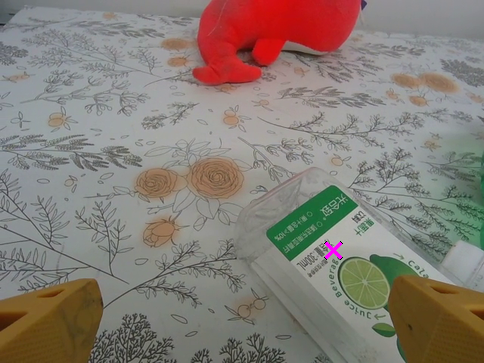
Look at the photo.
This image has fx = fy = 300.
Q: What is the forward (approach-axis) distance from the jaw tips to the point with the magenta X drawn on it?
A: approx. 1.6 in
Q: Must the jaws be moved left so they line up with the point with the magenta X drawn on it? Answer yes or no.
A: no
